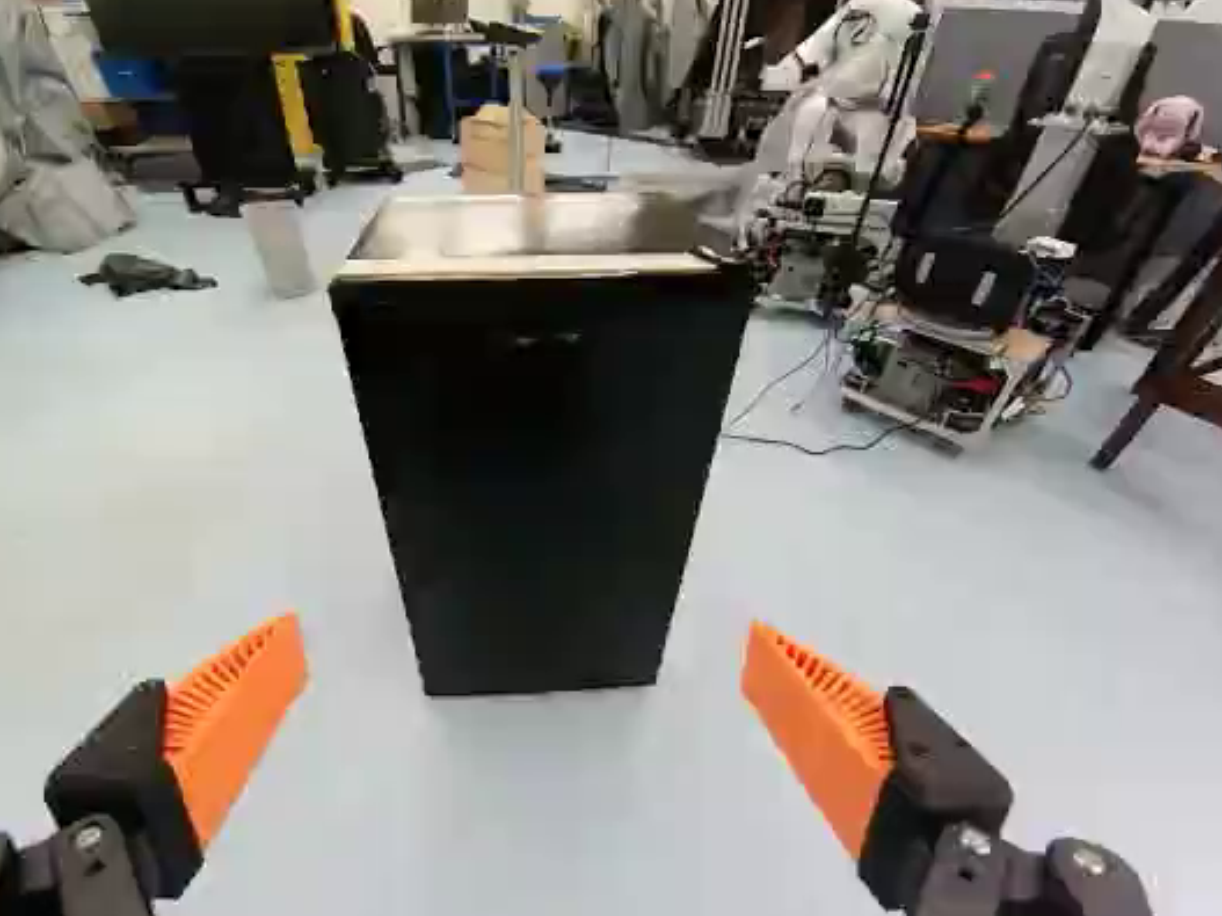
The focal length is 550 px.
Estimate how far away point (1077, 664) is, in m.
1.147
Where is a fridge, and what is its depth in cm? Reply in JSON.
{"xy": [536, 474], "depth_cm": 74.2}
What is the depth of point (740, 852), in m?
0.877
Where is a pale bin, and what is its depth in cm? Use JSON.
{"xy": [284, 251], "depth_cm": 262.0}
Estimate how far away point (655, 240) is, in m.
0.701
